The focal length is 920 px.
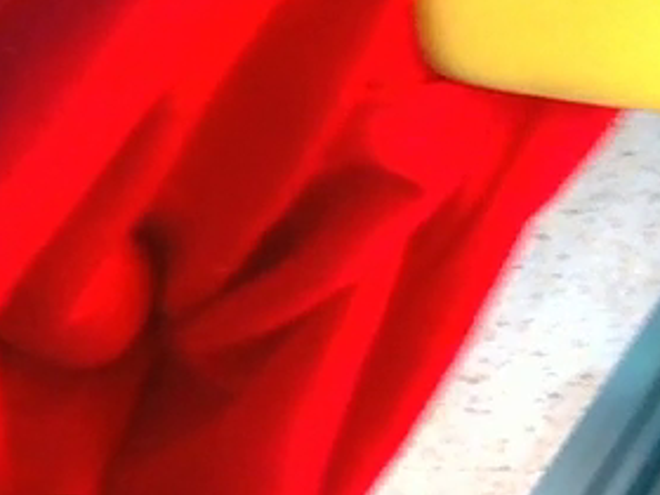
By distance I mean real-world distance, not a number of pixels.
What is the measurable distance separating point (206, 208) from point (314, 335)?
1.9 centimetres

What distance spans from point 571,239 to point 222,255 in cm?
34.0

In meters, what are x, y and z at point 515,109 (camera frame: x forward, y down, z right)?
(0.095, -0.014, 0.018)

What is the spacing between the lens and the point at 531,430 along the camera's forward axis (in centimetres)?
37.2

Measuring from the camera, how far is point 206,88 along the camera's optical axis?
0.277 ft

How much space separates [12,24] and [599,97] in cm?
5.2

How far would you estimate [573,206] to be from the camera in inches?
16.72

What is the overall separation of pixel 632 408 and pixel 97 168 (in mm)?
358

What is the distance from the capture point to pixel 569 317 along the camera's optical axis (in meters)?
0.40

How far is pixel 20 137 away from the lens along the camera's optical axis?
7.4 cm

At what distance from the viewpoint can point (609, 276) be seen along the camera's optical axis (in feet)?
1.37

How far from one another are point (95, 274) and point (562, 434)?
1.031 feet

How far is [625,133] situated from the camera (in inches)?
18.03

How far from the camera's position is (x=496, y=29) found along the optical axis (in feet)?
0.26

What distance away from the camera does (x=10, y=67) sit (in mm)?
74

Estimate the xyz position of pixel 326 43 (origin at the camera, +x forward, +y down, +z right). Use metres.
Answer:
(0.081, -0.018, 0.000)

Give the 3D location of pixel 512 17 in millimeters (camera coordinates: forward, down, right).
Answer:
(78, -19, 15)

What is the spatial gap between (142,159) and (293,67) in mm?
17
